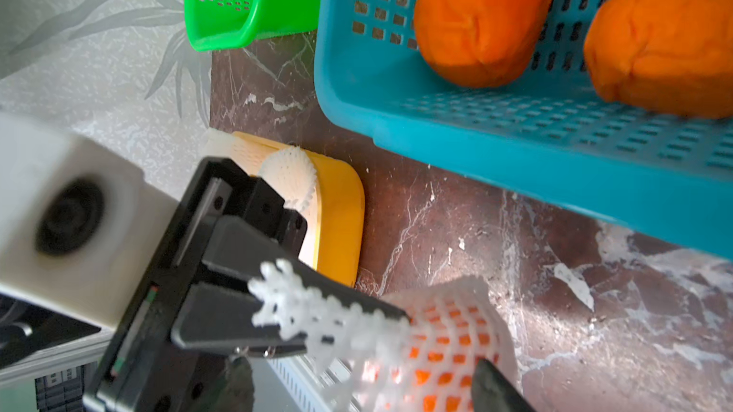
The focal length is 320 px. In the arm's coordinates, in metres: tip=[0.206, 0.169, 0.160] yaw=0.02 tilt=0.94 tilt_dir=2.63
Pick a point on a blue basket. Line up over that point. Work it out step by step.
Blue basket: at (719, 186)
Where the gripper would land: (398, 351)
Gap right in the picture ≈ 0.068 m
Gap up in the picture ≈ 0.053 m
Picture right, in the arm's axes = (cos(yaw), sin(yaw)) = (cos(0.02), sin(0.02)) = (1.000, 0.020)
Picture up, in the arm's axes = (-sin(yaw), cos(yaw)) = (-0.020, 1.000)
Move = gap right × picture right + gap up × picture up = 0.068 × (1.000, 0.020) + 0.053 × (-0.020, 1.000) = (0.067, 0.054) m
Target = tip + move = (0.206, 0.169) + (0.067, 0.054) = (0.273, 0.223) m
Distance to move = √(0.067² + 0.054²) = 0.086 m
Lined up already (within 0.02 m)? 0.086 ≥ 0.02, so no
